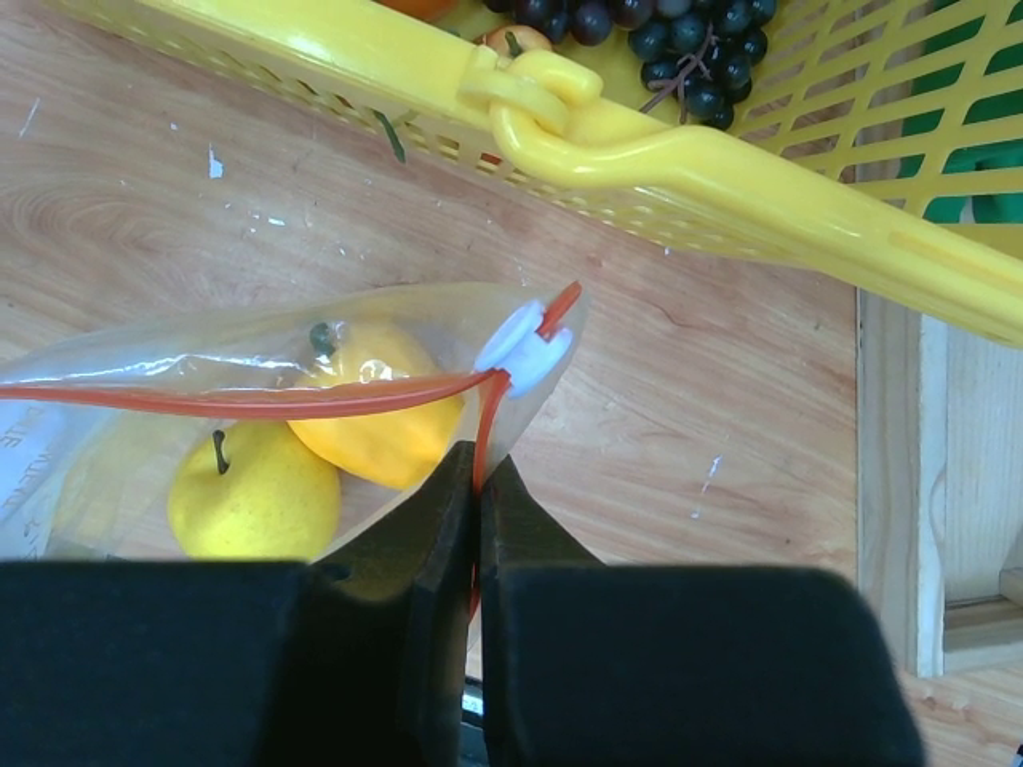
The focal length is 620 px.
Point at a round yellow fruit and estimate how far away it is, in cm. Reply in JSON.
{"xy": [272, 507], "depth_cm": 28.7}
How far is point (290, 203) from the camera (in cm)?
33.5
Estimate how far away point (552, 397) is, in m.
0.363
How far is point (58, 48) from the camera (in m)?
0.314
